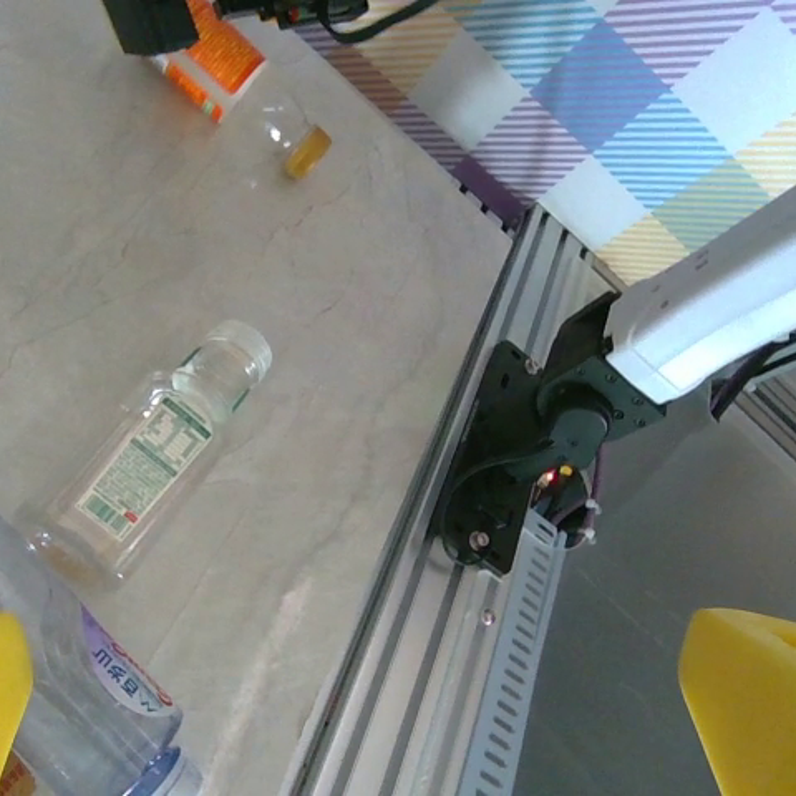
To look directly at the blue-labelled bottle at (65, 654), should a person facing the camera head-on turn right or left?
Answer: Right.
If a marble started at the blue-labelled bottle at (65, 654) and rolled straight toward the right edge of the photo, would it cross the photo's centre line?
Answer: Yes.
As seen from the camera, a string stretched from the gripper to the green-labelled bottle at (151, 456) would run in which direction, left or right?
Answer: Left.
